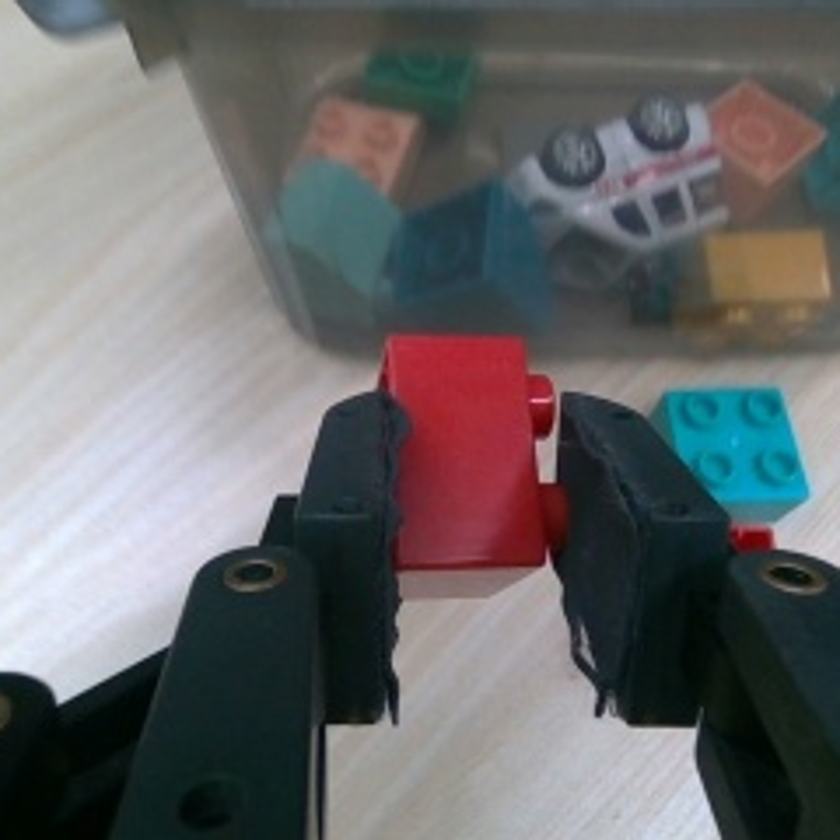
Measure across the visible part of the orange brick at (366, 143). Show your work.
True size ≈ 2.0 cm
Opposite edges: (312, 125), (415, 160)
Size in pixels = √((415 − 312)² + (160 − 125)²) = 109 px
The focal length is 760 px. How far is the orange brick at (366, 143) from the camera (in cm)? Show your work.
Depth = focal length × true size / size in pixels = 760 × 2.0 / 109 = 13.9 cm
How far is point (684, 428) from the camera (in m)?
0.197
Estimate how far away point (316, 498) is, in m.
0.080
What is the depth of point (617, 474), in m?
0.085
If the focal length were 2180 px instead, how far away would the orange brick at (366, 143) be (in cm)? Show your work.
Depth = focal length × true size / size in pixels = 2180 × 2.0 / 109 = 40.0 cm
